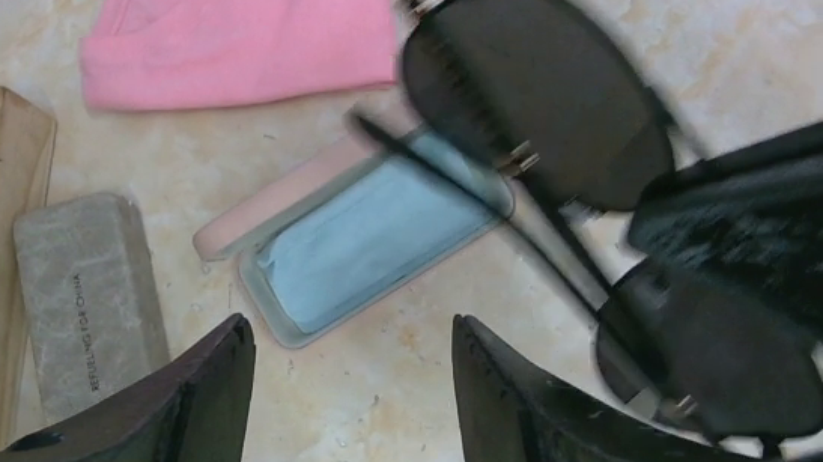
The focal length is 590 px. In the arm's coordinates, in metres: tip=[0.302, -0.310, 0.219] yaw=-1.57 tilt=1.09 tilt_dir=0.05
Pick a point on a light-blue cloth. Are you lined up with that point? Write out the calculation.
Light-blue cloth: at (396, 220)
Spot straight below the gripper: (388, 361)
Offset right in the picture ≈ 0.006 m
Offset up in the picture ≈ 0.083 m
Picture right, in the arm's axes = (cos(yaw), sin(yaw)) = (cos(-1.57), sin(-1.57)) = (0.001, -1.000)
Picture up, in the arm's axes = (-sin(yaw), cos(yaw)) = (1.000, 0.001)
Move = offset right × picture right + offset up × picture up = 0.006 × (0.001, -1.000) + 0.083 × (1.000, 0.001) = (0.083, -0.006) m
New position = tip + move = (0.302, -0.310) + (0.083, -0.006) = (0.385, -0.316) m
Distance to move = √(0.083² + (-0.006)²) = 0.083 m
Lined up (within 0.02 m)? 0.083 ≥ 0.02, so no
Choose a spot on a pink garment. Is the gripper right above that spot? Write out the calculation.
Pink garment: at (262, 2)
Spot straight below the gripper: (388, 361)
Offset right in the picture ≈ -0.073 m
Offset up in the picture ≈ 0.217 m
Picture right, in the arm's axes = (cos(yaw), sin(yaw)) = (cos(-1.57), sin(-1.57)) = (0.001, -1.000)
Picture up, in the arm's axes = (-sin(yaw), cos(yaw)) = (1.000, 0.001)
Move = offset right × picture right + offset up × picture up = -0.073 × (0.001, -1.000) + 0.217 × (1.000, 0.001) = (0.217, 0.073) m
New position = tip + move = (0.302, -0.310) + (0.217, 0.073) = (0.519, -0.237) m
Distance to move = √(0.217² + 0.073²) = 0.229 m
Lined up (within 0.02 m)? 0.229 ≥ 0.02, so no
